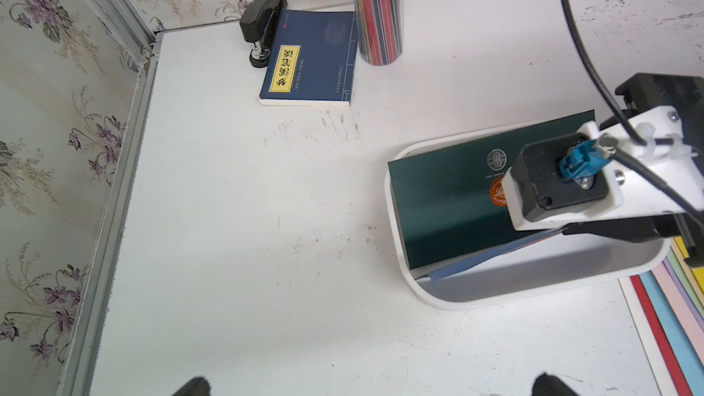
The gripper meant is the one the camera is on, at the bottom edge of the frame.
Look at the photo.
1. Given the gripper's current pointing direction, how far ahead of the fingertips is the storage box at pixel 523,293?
6.9 in more.
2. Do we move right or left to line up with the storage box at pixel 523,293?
The storage box at pixel 523,293? right.
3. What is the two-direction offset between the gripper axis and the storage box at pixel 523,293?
The gripper should go 5.3 in to the right and 4.5 in down.
